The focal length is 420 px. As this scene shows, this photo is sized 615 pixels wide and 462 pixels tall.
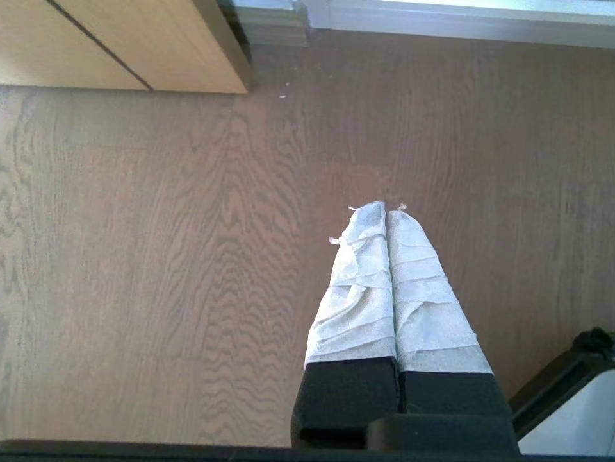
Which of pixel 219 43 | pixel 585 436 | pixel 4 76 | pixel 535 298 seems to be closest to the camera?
pixel 585 436

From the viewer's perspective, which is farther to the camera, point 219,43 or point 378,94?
point 378,94

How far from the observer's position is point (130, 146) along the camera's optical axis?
698 mm

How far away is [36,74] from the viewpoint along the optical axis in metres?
0.671

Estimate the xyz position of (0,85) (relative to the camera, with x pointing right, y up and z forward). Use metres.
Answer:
(-0.501, 0.238, 0.729)

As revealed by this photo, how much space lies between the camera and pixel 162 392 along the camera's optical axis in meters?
0.656

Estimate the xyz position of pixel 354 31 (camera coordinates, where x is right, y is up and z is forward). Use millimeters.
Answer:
(78, 326, 679)

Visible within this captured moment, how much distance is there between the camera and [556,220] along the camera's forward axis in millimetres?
619

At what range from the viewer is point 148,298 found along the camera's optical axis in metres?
0.672

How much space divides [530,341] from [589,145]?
32.1cm

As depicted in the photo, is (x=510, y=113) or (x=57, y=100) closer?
(x=510, y=113)

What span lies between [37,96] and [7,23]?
21.3 cm

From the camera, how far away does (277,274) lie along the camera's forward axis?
65.3cm

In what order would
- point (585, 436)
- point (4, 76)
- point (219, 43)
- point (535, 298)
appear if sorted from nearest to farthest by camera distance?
1. point (585, 436)
2. point (219, 43)
3. point (535, 298)
4. point (4, 76)

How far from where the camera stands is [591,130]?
24.56 inches

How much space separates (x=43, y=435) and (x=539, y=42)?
1.000 m

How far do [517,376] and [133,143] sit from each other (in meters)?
0.703

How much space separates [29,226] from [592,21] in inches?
36.54

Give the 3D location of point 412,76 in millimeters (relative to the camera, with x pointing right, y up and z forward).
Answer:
(170, 249, 663)

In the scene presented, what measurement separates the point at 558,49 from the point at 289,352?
0.643m

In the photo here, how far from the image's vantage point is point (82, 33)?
53.4 centimetres

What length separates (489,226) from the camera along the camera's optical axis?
2.066ft
